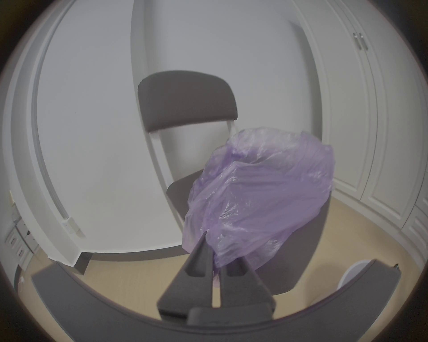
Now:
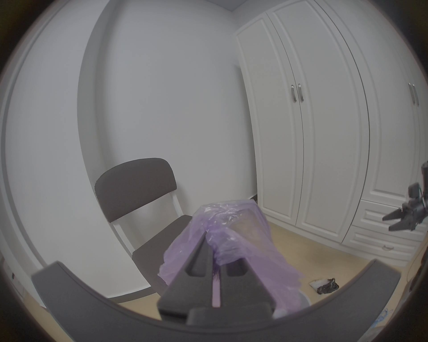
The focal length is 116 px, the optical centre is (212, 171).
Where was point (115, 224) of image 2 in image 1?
[153, 138]
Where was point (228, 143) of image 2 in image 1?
[289, 92]
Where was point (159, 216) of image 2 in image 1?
[206, 160]
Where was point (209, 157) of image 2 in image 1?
[269, 102]
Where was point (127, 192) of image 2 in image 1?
[177, 97]
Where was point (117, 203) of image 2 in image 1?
[161, 108]
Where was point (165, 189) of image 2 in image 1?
[223, 112]
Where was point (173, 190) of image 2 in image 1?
[232, 119]
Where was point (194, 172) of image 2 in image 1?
[251, 115]
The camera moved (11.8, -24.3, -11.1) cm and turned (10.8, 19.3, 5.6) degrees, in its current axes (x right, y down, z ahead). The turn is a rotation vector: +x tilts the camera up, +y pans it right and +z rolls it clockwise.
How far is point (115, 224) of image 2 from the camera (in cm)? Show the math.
In image 1: (153, 138)
Lens distortion: too large to triangulate
Estimated depth: about 36.7 cm
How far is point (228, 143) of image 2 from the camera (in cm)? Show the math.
In image 1: (289, 92)
Lens distortion: too large to triangulate
Estimated depth: about 103.8 cm
